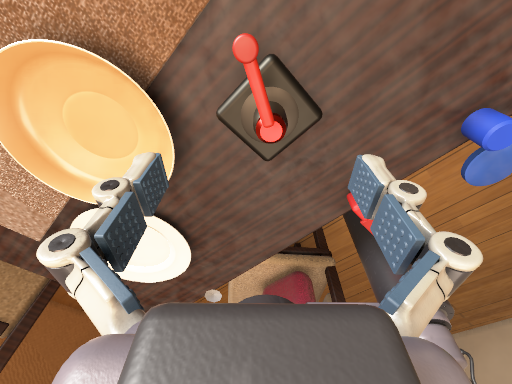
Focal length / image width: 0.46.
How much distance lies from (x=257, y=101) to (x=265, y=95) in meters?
0.012

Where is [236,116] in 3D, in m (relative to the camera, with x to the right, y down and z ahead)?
(-0.031, -0.120, 0.388)

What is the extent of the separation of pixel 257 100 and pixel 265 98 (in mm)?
11

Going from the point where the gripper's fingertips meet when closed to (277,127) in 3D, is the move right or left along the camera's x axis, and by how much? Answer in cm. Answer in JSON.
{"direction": "right", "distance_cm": 2.9}

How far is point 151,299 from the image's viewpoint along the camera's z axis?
2.534 feet

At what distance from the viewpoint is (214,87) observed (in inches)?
14.84

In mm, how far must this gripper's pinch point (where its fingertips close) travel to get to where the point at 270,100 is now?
264

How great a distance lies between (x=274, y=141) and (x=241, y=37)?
137mm

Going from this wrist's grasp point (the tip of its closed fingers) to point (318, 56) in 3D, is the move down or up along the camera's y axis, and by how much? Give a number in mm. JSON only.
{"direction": "up", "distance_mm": 182}

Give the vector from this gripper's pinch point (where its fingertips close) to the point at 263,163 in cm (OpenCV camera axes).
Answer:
(1.3, -4.1, 32.2)

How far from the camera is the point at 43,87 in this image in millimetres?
356

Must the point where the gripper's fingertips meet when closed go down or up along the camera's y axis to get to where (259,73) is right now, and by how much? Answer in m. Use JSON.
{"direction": "up", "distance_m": 0.131}

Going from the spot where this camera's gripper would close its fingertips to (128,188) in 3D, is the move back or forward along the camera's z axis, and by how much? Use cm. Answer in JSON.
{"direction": "back", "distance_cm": 3.2}

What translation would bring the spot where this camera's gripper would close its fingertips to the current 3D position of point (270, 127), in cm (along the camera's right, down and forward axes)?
(1.9, -7.8, 20.3)

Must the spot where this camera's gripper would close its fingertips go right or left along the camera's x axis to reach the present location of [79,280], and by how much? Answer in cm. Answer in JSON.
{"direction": "left", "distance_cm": 5.8}

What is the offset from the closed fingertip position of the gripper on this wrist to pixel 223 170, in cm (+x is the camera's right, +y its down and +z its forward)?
(-6.4, -2.9, 33.2)

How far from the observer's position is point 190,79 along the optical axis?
0.370 meters

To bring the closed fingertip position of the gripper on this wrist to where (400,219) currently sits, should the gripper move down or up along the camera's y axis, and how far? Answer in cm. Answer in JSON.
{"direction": "down", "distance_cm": 2.3}

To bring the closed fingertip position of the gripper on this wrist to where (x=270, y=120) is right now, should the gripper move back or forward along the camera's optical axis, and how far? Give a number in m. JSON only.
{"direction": "forward", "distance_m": 0.191}

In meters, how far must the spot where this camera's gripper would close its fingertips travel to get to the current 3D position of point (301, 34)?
0.288
